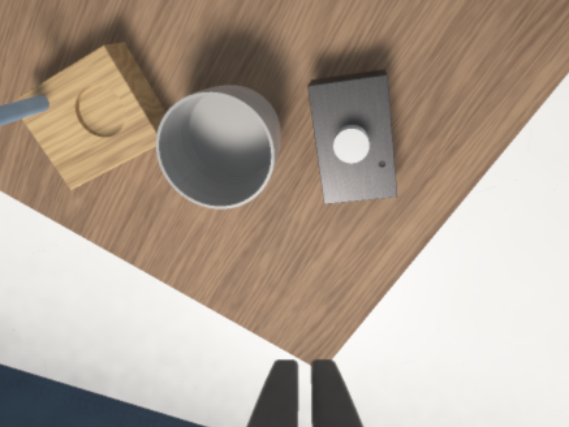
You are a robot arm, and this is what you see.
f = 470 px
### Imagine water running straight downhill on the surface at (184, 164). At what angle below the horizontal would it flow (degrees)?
86

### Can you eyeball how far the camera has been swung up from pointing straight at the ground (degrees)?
25

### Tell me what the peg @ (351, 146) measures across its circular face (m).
0.022

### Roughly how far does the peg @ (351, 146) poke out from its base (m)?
0.010

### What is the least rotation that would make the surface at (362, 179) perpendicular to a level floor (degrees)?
90

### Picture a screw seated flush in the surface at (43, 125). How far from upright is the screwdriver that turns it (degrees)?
0

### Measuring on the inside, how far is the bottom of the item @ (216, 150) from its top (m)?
0.047

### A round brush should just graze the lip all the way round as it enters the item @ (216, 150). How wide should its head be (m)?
0.070

